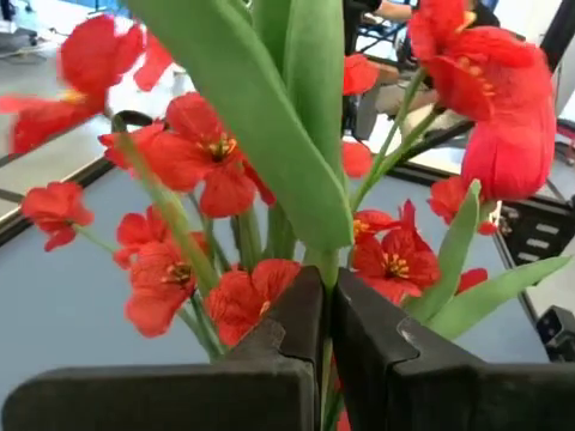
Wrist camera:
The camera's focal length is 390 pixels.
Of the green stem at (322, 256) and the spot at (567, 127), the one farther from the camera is the spot at (567, 127).
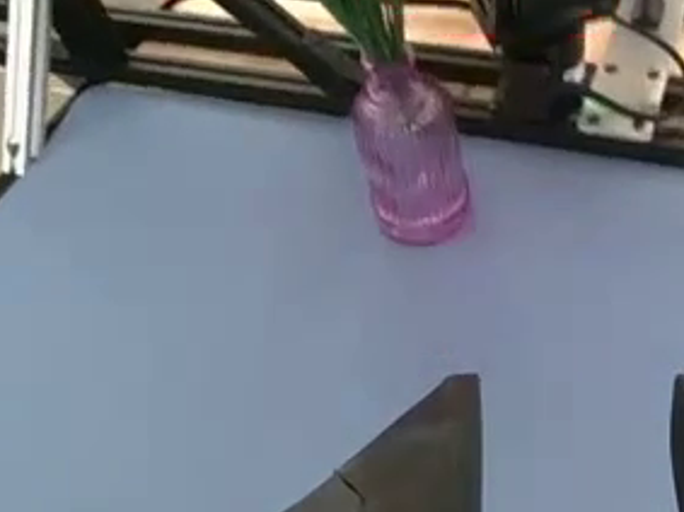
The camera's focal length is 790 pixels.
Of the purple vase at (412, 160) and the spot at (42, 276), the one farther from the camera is the spot at (42, 276).
